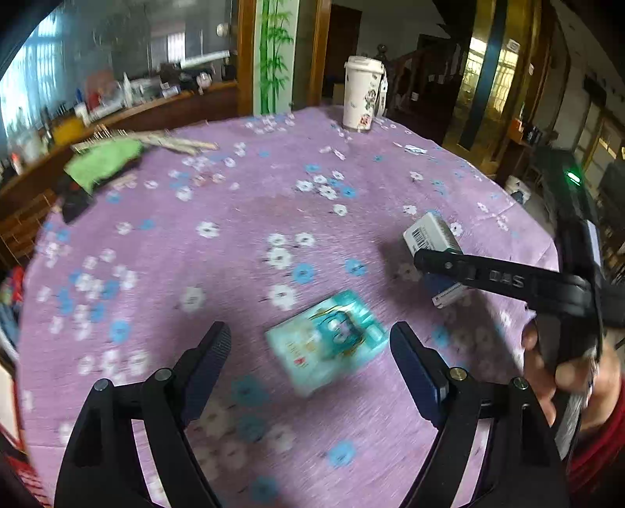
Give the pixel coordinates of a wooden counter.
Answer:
[116, 117]

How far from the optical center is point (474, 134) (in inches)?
53.58

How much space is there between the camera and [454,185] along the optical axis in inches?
14.53

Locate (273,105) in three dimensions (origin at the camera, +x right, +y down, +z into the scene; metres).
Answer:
(-0.150, -0.608, 0.799)

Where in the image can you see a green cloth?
[104,160]

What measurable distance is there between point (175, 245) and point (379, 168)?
0.334m

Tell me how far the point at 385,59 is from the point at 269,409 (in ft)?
10.638

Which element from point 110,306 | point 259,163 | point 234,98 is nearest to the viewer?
point 110,306

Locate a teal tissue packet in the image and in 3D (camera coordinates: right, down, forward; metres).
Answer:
[330,340], at (0.014, 0.056, 0.162)

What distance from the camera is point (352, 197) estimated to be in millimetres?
312

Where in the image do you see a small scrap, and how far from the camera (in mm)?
(416, 148), 465 mm

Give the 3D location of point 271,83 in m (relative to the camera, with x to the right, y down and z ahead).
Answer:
(-0.151, -0.666, 0.721)

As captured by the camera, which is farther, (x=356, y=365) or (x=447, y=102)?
(x=447, y=102)

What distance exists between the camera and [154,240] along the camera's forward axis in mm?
230

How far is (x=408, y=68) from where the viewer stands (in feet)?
6.992

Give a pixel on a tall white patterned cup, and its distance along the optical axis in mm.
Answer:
(361, 97), 438 mm

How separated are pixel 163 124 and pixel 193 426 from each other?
70.6 centimetres

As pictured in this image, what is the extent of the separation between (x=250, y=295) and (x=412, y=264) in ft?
0.550

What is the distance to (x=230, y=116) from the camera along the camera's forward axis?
2.032ft

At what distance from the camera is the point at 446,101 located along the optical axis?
209.9 cm

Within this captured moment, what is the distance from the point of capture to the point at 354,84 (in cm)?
42.1

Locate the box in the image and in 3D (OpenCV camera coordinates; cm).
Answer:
(427, 236), at (10.1, -2.0, 19.1)

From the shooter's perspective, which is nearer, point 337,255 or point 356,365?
point 356,365
